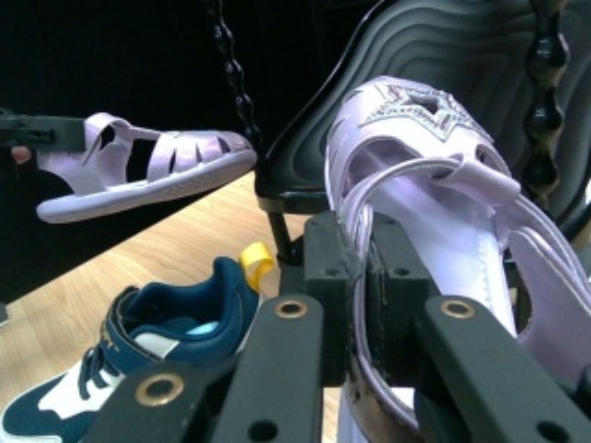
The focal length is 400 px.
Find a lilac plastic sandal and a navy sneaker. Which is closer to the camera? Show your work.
Lilac plastic sandal: at (200, 159), depth ≈ 31.1 cm
Navy sneaker: at (58, 407), depth ≈ 26.6 cm
Compare the depths: 26.6 < 31.1
Closer to the camera: navy sneaker
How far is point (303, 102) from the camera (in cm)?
157.1
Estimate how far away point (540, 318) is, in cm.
11.0
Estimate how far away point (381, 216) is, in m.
0.120
